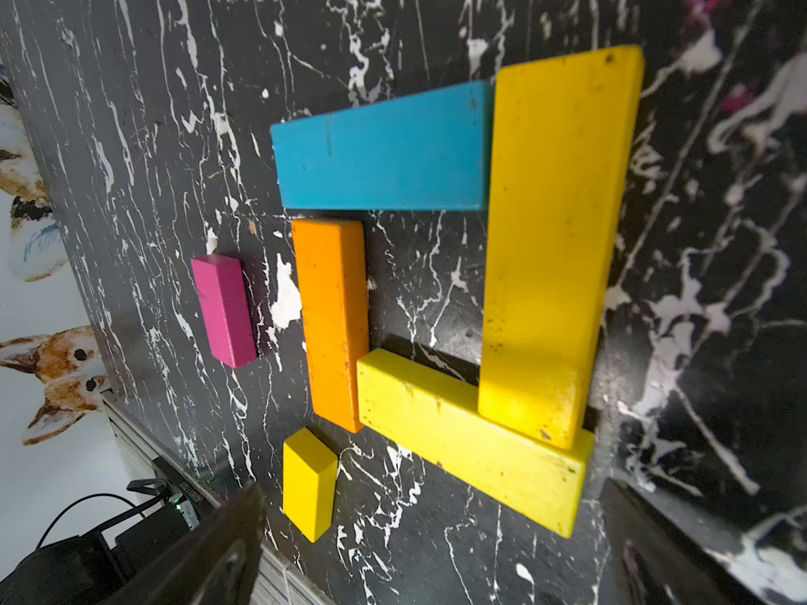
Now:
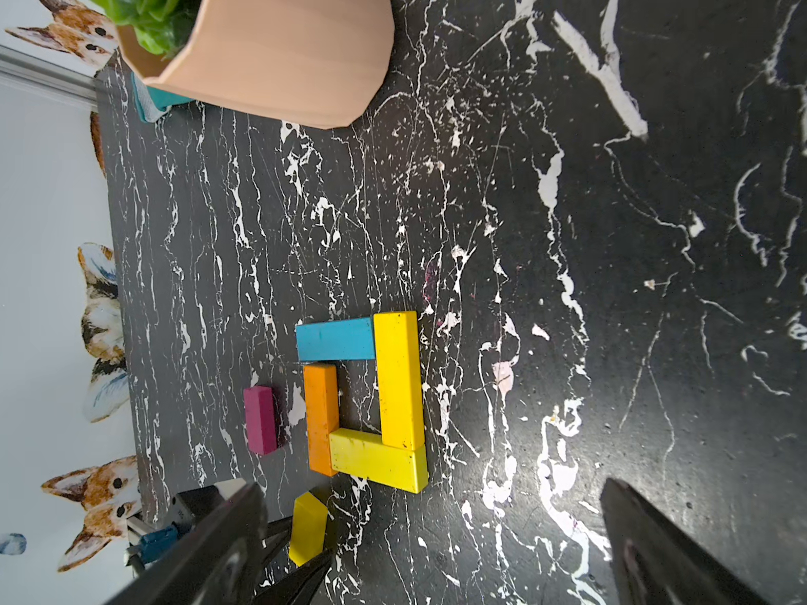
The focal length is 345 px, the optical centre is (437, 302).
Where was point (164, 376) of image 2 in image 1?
[94, 227]
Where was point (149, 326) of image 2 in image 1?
[59, 148]
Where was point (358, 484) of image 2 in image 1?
[400, 448]
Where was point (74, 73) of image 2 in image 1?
out of view
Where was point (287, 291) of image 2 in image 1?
[253, 53]
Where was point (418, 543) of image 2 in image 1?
[516, 571]
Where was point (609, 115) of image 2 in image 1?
out of view
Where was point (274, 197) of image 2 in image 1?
out of view
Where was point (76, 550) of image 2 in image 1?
[42, 423]
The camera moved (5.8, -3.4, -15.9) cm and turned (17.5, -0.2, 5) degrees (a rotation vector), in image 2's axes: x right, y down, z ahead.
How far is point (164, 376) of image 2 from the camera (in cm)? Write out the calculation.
Match in image 1: (94, 227)
Lens distortion: small
Corrected for the turn = (94, 227) rotated by (-17.5, 0.2, -5) degrees = (98, 363)
Parallax in x = 98 - 164 = -66 px
Pixels from centre = 98 - 437 = -339 px
Depth = (focal length * move right - pixels from centre * move ahead) / parallax = (345 * 5.8 - (-339) * (-15.9)) / (-66) = (2001 - 5390.1) / (-66) = -3389.1 / (-66) = 51.4 cm
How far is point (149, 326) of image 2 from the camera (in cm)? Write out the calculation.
Match in image 1: (59, 148)
Lens distortion: small, but non-square pixels can throw off triangulation
Estimated depth ≈ 52.3 cm
